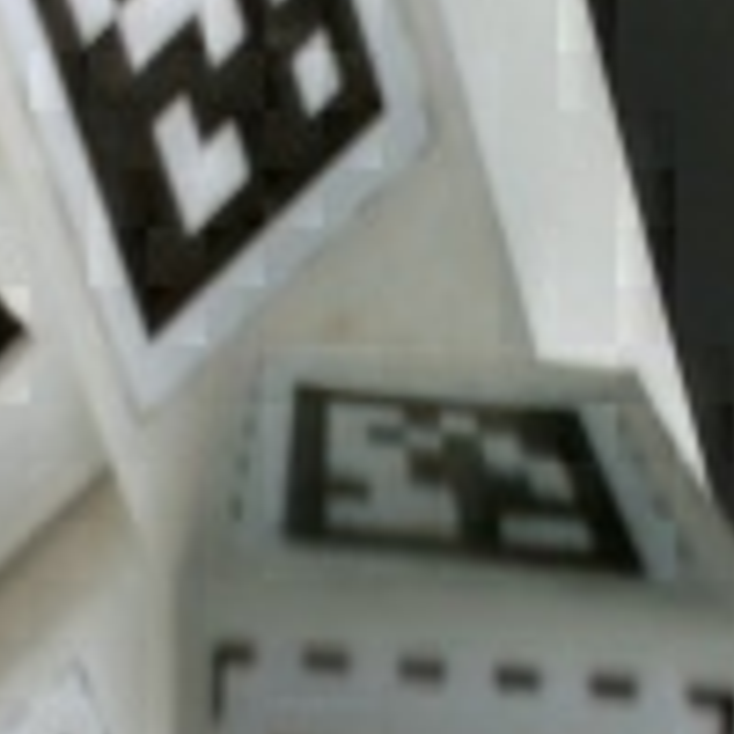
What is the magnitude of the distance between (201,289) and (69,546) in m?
0.02

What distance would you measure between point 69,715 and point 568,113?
0.295 ft

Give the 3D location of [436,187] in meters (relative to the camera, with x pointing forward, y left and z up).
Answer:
(0.085, -0.005, 0.007)

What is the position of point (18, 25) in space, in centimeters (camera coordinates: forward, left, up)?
(8.2, 2.5, 1.4)

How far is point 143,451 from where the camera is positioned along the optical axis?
87mm

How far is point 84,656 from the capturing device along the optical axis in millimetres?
90

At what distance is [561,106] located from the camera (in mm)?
156

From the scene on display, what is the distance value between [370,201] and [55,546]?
0.03 m

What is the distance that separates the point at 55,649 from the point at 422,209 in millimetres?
35

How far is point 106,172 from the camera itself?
8.4 cm

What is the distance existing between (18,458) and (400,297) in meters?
0.03

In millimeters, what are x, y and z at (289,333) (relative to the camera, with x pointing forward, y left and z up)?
(86, 6, 1)

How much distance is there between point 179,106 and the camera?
8.3 centimetres

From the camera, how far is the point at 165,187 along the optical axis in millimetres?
84

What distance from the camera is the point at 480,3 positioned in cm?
15.4

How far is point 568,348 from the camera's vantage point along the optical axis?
0.16 meters

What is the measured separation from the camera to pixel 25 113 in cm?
8.3
